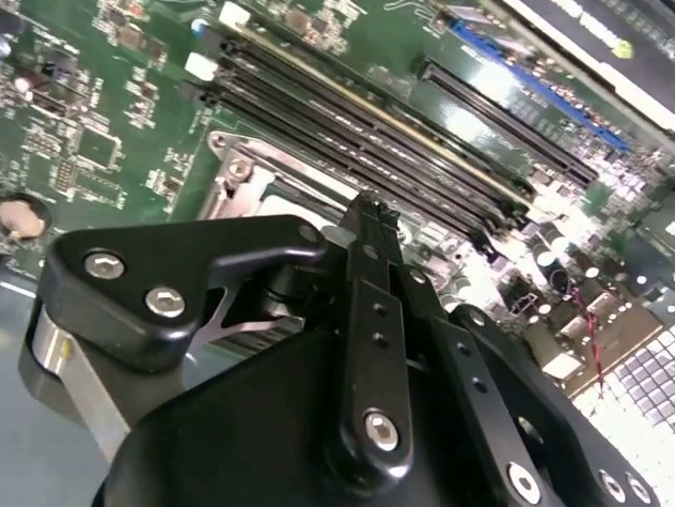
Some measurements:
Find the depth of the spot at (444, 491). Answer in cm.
about 6.6 cm

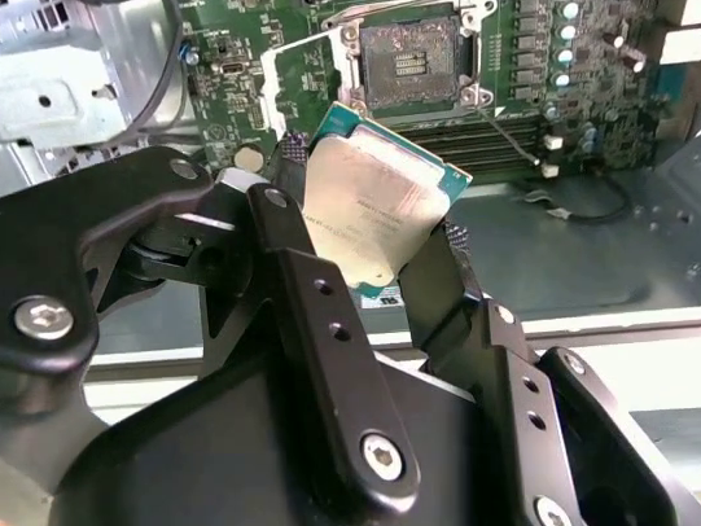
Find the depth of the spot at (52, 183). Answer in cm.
about 8.1 cm

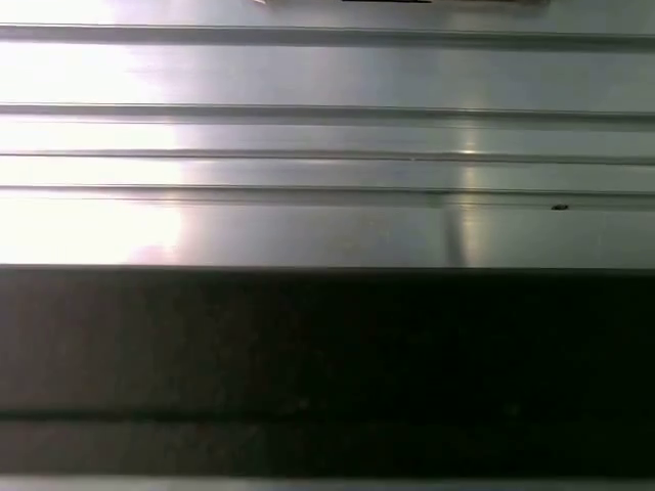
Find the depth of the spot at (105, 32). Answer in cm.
about 20.0 cm

